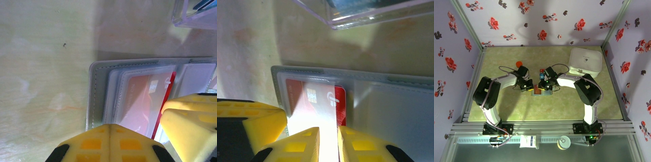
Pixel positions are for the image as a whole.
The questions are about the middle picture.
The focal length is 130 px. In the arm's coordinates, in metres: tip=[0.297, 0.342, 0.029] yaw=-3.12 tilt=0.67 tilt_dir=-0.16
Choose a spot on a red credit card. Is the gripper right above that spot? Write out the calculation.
Red credit card: at (313, 96)
Going straight down, the gripper lands at: (334, 128)
Offset right in the image ≈ -0.017 m
Offset up in the image ≈ 0.022 m
Image right, in the arm's axes = (cos(yaw), sin(yaw)) = (cos(-3.12), sin(-3.12)) = (-1.000, -0.022)
Image up, in the arm's axes = (-sin(yaw), cos(yaw)) = (0.022, -1.000)
Move = offset right × image right + offset up × image up = -0.017 × (-1.000, -0.022) + 0.022 × (0.022, -1.000) = (0.017, -0.022) m
Target = tip + move = (0.297, 0.342) + (0.017, -0.022) = (0.314, 0.320) m
Distance to move = √(0.017² + (-0.022)²) = 0.028 m
Lined up (within 0.02 m)? 0.028 ≥ 0.02, so no
